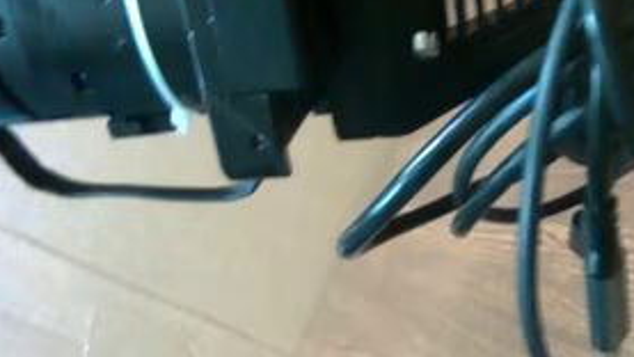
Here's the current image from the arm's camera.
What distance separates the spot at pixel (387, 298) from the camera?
74.8 cm
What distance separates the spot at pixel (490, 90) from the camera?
16.0 cm
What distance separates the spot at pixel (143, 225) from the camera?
93.6 cm
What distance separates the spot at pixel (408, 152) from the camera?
95.2 cm
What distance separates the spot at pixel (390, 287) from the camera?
76.6 cm
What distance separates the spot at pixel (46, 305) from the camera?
91.7 cm
